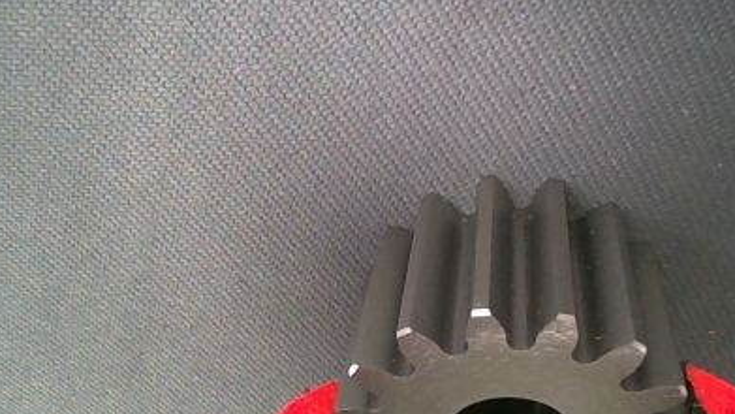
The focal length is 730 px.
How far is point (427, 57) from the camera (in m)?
0.085
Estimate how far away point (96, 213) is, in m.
0.103
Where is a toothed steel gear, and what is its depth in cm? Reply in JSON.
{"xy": [516, 386], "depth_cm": 8.0}
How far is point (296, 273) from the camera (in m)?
0.107
